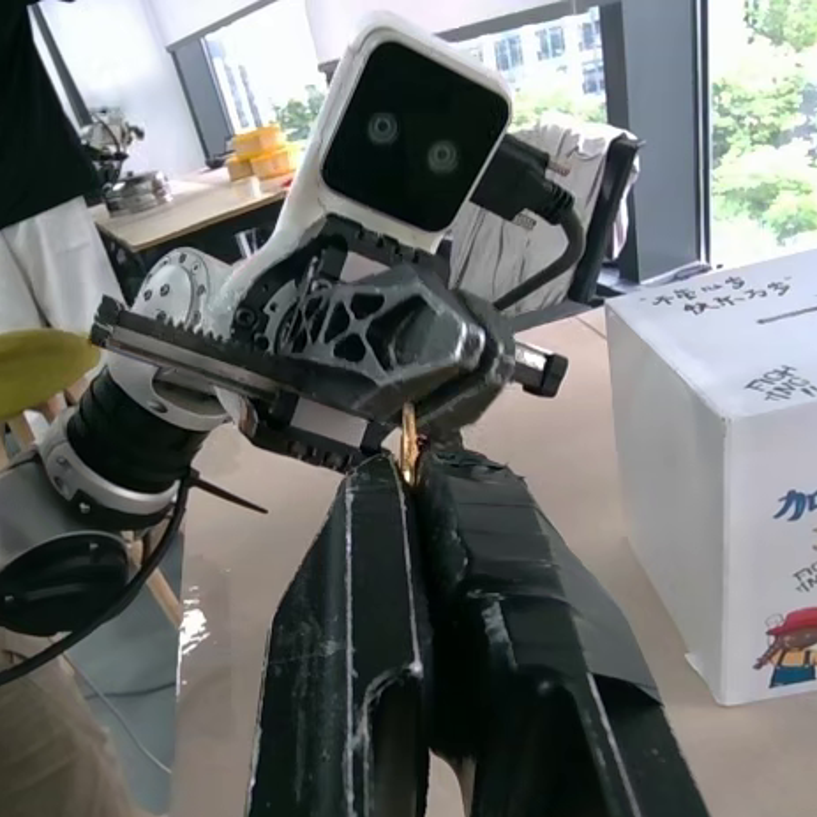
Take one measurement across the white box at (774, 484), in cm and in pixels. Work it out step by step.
Actual span ≈ 20.6 cm
Opposite edges: (757, 264), (790, 691)
Span in the image = √((790 − 757)² + (691 − 264)²) = 428 px
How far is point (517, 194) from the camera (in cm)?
21.3
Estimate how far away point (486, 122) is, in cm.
19.2
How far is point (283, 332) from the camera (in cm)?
18.6
